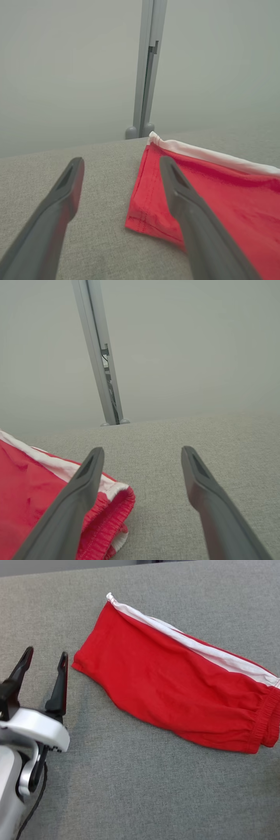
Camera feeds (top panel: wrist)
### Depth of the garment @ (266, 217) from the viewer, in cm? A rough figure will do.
19 centimeters or so.

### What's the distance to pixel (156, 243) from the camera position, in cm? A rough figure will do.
The camera is 18 centimeters from pixel (156, 243).

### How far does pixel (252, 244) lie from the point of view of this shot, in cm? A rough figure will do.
I'd say 17 centimeters.

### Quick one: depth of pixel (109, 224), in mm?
About 191 millimeters.

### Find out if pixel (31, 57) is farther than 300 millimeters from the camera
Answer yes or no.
yes

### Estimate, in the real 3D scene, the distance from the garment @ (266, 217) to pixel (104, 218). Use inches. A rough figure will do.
approx 7 inches

